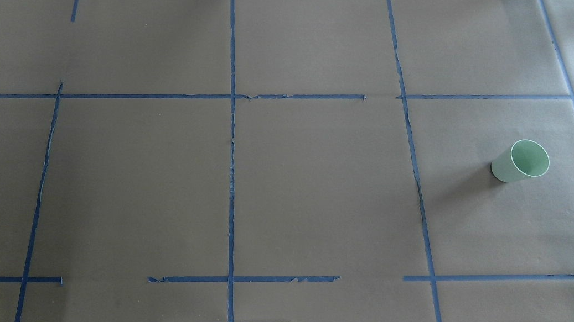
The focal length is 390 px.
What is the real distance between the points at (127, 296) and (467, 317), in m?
0.651
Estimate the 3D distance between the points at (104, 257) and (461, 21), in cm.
101.0
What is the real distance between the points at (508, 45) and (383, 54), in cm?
31.4
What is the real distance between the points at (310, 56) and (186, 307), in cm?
62.4
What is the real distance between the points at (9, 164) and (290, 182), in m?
0.604
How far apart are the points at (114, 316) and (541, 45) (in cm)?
116.1
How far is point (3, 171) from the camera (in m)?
0.830
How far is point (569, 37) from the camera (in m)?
0.971
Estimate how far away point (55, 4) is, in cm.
98.6
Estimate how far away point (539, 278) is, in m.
0.766
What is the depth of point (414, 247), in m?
0.785
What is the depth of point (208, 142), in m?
0.859
